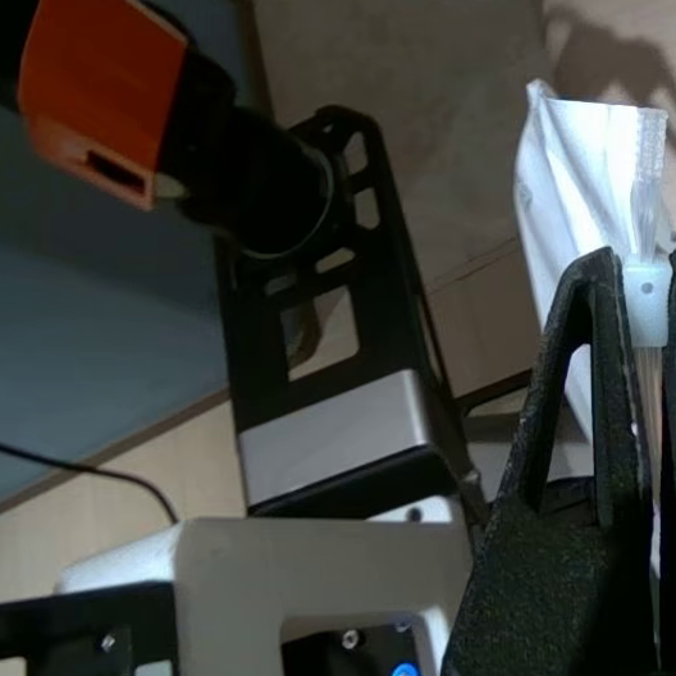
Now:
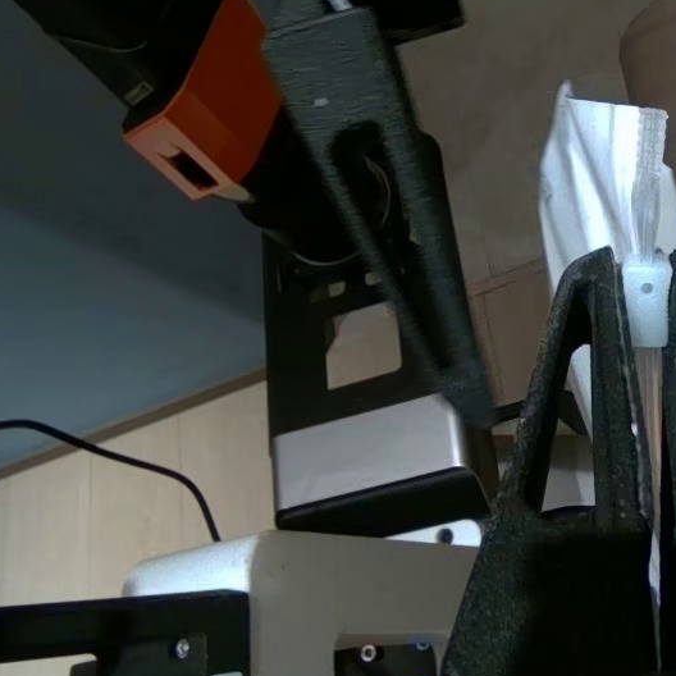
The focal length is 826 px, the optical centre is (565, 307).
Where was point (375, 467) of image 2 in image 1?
[340, 454]
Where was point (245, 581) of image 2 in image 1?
[169, 570]
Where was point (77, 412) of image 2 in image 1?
[64, 435]
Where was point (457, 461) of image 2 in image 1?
[421, 439]
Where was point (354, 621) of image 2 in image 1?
[303, 604]
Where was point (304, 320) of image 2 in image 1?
[259, 314]
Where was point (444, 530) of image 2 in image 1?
[413, 509]
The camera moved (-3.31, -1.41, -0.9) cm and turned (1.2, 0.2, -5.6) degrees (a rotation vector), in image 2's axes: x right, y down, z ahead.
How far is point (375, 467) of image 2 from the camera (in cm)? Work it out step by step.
Same point in image 1: (340, 454)
Lens distortion: small
With the camera's turn undone = (340, 454) rotated by (-1.2, -0.2, 5.6) degrees = (322, 449)
Disparity in x = 322 - 375 = -53 px
Pixels from centre = 322 - 565 = -243 px
Depth = (focal length · move right - pixels from centre · move ahead) / disparity = (826 · (-3.31) - (-243) · (-0.9)) / (-53) = (-2734.06 - 218.7) / (-53) = -2952.76 / (-53) = 55.7 cm
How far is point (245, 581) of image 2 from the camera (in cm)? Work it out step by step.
Same point in image 1: (169, 570)
Lens distortion: small
With the camera's turn undone = (169, 570) rotated by (-1.2, -0.2, 5.6) degrees = (138, 549)
Disparity in x = 138 - 245 = -107 px
Pixels from centre = 138 - 565 = -427 px
Depth = (focal length · move right - pixels from centre · move ahead) / disparity = (826 · (-3.31) - (-427) · (-0.9)) / (-107) = (-2734.06 - 384.3) / (-107) = -3118.36 / (-107) = 29.1 cm
